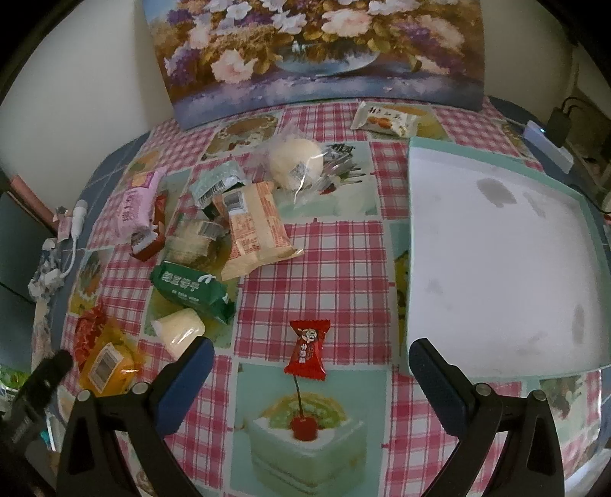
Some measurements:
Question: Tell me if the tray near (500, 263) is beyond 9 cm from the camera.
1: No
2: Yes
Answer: 2

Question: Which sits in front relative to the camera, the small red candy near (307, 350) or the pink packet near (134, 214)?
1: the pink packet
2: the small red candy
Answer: 2

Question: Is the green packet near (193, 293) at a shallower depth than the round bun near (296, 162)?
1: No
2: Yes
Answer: 2

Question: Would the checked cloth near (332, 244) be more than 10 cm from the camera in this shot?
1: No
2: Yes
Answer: 2

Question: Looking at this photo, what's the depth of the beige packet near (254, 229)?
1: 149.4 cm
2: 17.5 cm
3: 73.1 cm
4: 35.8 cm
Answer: 2

